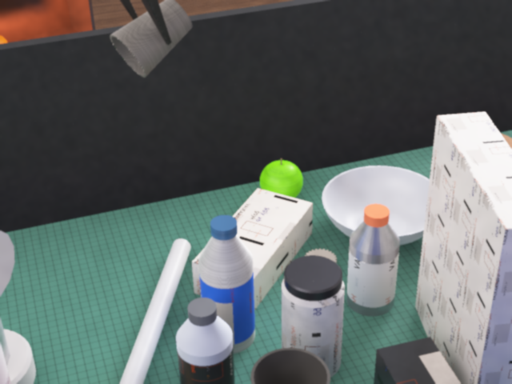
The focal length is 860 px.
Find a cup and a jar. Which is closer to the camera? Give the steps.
Cup: at (150, 38), depth ≈ 110.6 cm
Jar: at (314, 308), depth ≈ 90.9 cm
Comparison: 90.9 < 110.6
Closer: jar
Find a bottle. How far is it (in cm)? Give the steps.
Location: (373, 263)
Edges: (349, 258), (398, 261)
Size in the image = √((398 - 349)² + (261 - 258)²) = 49 px
Actual size ≈ 5.9 cm
Distance from the camera = focal length × actual size / size in the image = 860 × 5.9 / 49 = 103.6 cm
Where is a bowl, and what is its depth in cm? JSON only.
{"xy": [378, 190], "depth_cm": 126.3}
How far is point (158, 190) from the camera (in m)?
1.415
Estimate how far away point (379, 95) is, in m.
1.454
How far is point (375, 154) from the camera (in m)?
1.522
